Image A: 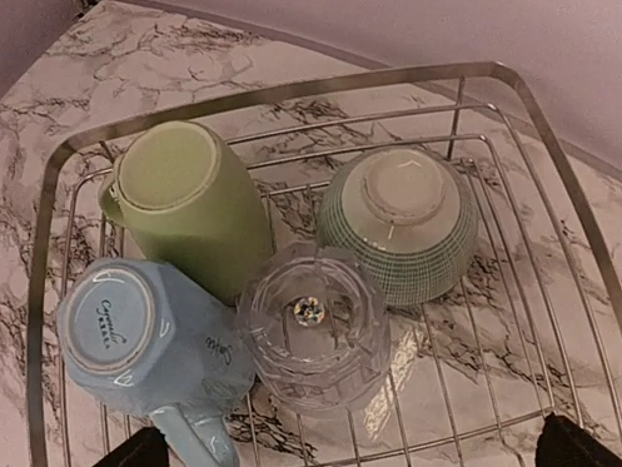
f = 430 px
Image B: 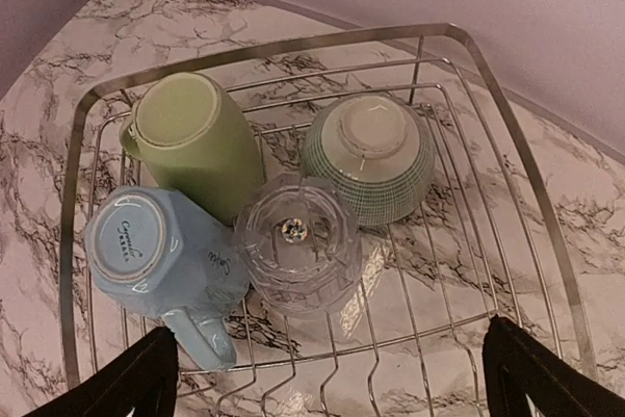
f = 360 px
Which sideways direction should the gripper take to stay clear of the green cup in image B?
right

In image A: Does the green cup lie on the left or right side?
left

